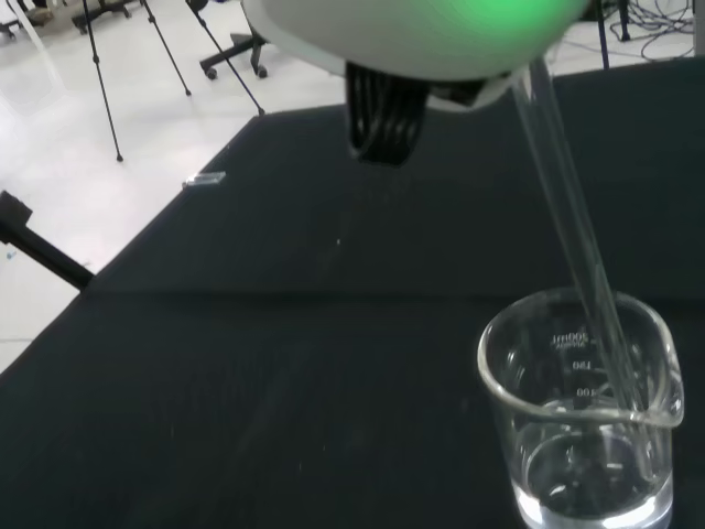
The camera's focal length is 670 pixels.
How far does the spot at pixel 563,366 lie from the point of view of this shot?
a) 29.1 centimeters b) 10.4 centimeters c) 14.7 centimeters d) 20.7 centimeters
a) 29.1 centimeters
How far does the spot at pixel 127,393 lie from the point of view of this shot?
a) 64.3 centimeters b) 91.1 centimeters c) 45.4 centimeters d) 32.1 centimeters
c) 45.4 centimeters
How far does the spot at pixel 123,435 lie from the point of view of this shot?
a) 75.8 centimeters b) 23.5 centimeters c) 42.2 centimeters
c) 42.2 centimeters
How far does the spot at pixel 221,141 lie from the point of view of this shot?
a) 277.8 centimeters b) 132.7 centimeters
a) 277.8 centimeters
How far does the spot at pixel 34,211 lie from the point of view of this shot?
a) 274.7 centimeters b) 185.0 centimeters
a) 274.7 centimeters
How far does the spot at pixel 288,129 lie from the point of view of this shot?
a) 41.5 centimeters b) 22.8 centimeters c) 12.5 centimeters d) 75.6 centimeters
d) 75.6 centimeters
